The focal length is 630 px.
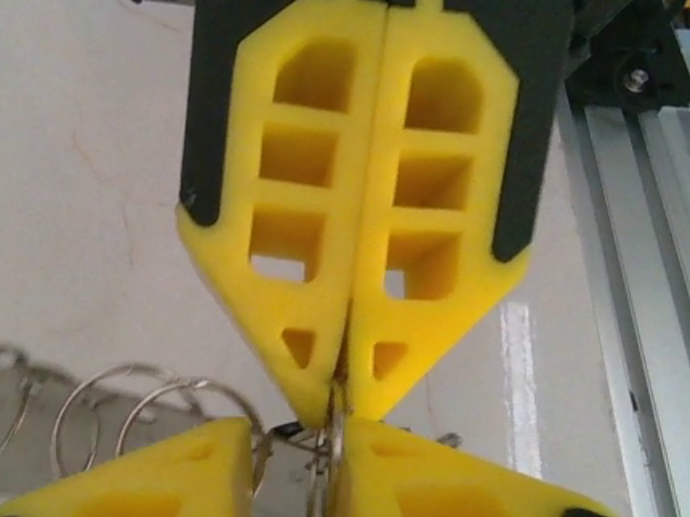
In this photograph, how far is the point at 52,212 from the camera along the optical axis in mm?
301

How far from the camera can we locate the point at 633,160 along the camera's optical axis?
13.99 inches

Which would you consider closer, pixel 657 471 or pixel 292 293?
pixel 292 293

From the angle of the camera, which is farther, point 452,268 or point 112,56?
point 112,56

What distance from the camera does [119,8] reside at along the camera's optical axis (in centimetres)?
37.8

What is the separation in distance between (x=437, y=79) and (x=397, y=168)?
14mm

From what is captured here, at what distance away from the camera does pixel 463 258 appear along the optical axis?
92 mm

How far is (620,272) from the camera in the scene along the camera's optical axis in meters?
0.32

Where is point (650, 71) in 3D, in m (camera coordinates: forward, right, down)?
(0.368, 0.174, -0.107)

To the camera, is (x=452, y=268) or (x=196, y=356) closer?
(x=452, y=268)

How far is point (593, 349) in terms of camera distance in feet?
0.97

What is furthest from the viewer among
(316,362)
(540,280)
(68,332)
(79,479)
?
(540,280)

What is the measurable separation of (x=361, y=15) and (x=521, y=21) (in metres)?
0.02

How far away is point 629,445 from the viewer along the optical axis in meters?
0.28

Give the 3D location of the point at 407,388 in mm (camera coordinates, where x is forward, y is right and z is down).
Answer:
(97, 9, 19)

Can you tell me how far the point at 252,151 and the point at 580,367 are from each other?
24.3cm

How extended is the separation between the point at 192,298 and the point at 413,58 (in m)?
0.22

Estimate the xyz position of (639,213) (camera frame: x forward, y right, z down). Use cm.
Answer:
(33.7, 15.1, -2.4)

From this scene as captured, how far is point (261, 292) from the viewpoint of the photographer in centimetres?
9.0

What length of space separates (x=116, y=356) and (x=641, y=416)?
22.6cm

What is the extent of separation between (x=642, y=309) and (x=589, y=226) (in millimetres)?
48

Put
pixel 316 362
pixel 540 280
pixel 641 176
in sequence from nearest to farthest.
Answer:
pixel 316 362 → pixel 540 280 → pixel 641 176

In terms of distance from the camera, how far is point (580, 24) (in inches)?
5.02
